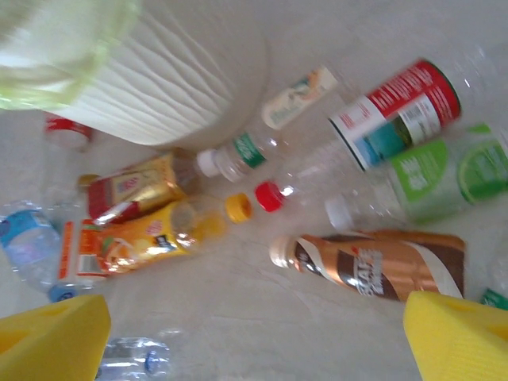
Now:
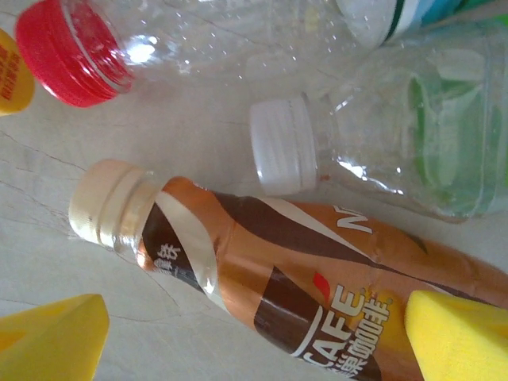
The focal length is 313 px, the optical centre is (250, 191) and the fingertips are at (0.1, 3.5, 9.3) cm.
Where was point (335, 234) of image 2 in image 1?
[361, 234]
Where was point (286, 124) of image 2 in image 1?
[338, 204]
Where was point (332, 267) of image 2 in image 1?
[358, 243]
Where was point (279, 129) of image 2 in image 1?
[336, 207]
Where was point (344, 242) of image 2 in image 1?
[364, 236]
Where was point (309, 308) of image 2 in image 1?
[352, 259]
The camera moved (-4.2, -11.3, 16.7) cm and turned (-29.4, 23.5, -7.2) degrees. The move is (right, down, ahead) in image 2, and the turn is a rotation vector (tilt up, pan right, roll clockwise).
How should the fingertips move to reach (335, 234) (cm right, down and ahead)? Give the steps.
Same point in image 1: (361, 234)
Lens distortion: small
Corrected for the turn = (361, 234) rotated by (29.4, -23.5, 7.2) degrees = (232, 73)
Parallax in y = 73 − 234 = -161 px
Pixels from centre = 73 − 191 = -118 px
Depth = (focal length × move down − pixels from centre × move ahead) ÷ parallax = (313 × (-11.3) − (-118) × 16.7) ÷ (-161) = (-3536.9 − (-1970.6)) ÷ (-161) = -1566.3 ÷ (-161) = 9.7 cm
Right of the camera = (x − centre x) × depth ÷ focal length = (335 − 250) × 9.7 ÷ 313 = 2.6 cm
Down from the camera = (y − centre y) × depth ÷ focal length = (234 − 191) × 9.7 ÷ 313 = 1.3 cm
From the fingertips = (right, down, depth) − fingertips = (2.6, 1.3, 9.7) − (0.1, 3.5, 9.3) = (2.5, -2.2, 0.4) cm
Would closing now pinch that exact spot? maybe
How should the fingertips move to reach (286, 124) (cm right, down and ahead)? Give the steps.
Same point in image 1: (338, 204)
Lens distortion: small
Corrected for the turn = (338, 204) rotated by (29.4, -23.5, 7.2) degrees = (216, 35)
Parallax in y = 35 − 124 = -89 px
Pixels from centre = 35 − 191 = -156 px
Depth = (focal length × move down − pixels from centre × move ahead) ÷ parallax = (313 × (-11.3) − (-156) × 16.7) ÷ (-89) = (-3536.9 − (-2605.2)) ÷ (-89) = -931.7 ÷ (-89) = 10.5 cm
Right of the camera = (x − centre x) × depth ÷ focal length = (286 − 250) × 10.5 ÷ 313 = 1.2 cm
Down from the camera = (y − centre y) × depth ÷ focal length = (124 − 191) × 10.5 ÷ 313 = -2.2 cm
From the fingertips = (right, down, depth) − fingertips = (1.2, -2.2, 10.5) − (0.1, 3.5, 9.3) = (1.1, -5.7, 1.2) cm
Would closing now pinch that exact spot? no
